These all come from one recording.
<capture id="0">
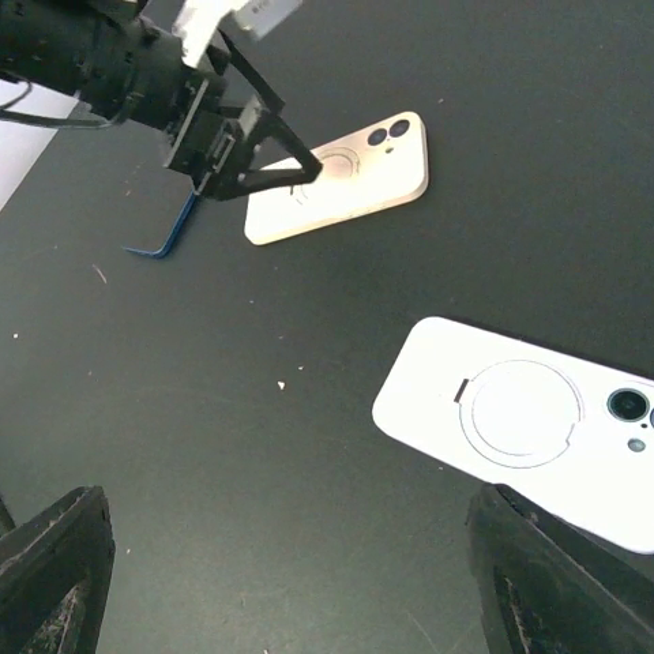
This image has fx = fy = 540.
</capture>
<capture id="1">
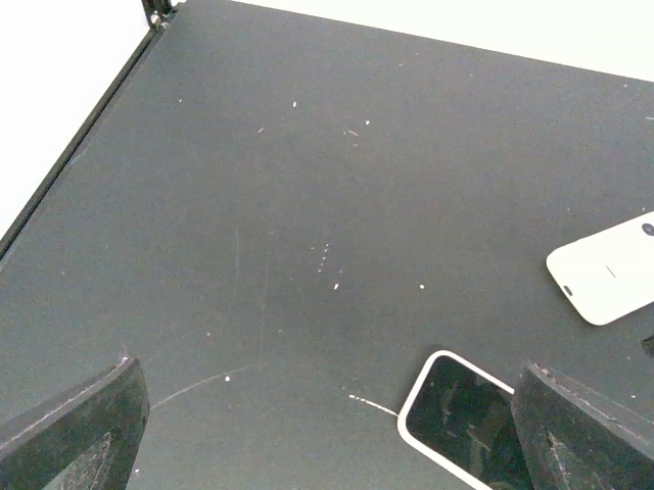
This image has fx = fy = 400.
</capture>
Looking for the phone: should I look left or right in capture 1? Right.
